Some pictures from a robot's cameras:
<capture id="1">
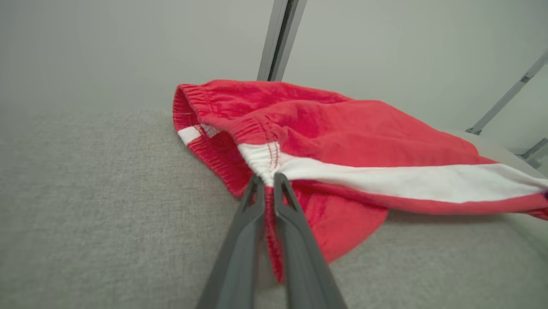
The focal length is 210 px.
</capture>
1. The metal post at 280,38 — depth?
49.0 cm.
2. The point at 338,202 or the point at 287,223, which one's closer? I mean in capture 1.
The point at 287,223.
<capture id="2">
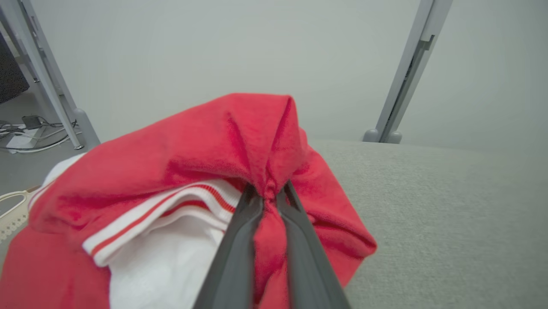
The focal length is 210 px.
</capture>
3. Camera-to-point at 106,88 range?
62.3 cm.
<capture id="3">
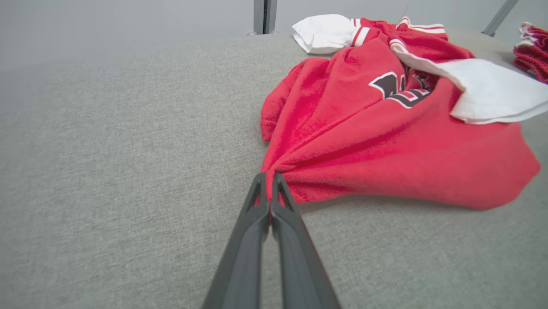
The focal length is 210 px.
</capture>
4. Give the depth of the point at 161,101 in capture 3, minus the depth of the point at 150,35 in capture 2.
-32.7 cm.
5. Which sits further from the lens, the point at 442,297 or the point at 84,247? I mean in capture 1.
The point at 442,297.
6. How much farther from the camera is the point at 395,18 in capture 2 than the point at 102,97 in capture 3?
27.5 cm.
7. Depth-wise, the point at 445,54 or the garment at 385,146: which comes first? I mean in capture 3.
The garment at 385,146.
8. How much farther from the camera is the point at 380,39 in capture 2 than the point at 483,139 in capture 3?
35.3 cm.
